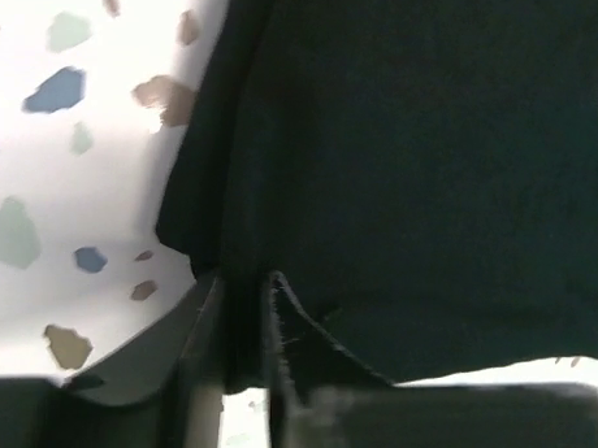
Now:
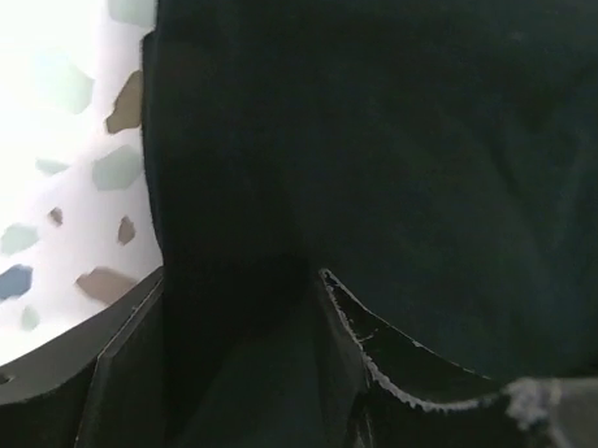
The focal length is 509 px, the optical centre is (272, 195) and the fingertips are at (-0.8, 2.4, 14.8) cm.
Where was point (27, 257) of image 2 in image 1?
[80, 57]
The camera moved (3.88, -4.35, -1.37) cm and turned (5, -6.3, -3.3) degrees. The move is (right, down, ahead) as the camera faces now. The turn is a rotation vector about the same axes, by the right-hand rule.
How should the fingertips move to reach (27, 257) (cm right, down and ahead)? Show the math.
Match in image 1: (80, 57)
Lens distortion: small
With the camera's turn undone = (80, 57) rotated by (-5, 6.3, 3.3) degrees = (151, 99)
Disparity in y = 99 - 257 = -158 px
Pixels from centre = 99 - 195 = -96 px
Depth = (focal length * move down - pixels from centre * move ahead) / disparity = (509 * (-4.35) - (-96) * (-1.37)) / (-158) = (-2214.15 - 131.52) / (-158) = -2345.67 / (-158) = 14.8 cm
Right of the camera = (x - centre x) * depth / focal length = (27 - 272) * 14.8 / 509 = -7.1 cm
Down from the camera = (y - centre y) * depth / focal length = (257 - 195) * 14.8 / 509 = 1.8 cm
Offset = (right, down, depth) - fingertips = (-7.1, 1.8, 14.8) - (-0.8, 2.4, 14.8) = (-6.3, -0.6, 0.0) cm
Would closing now pinch that exact spot? no
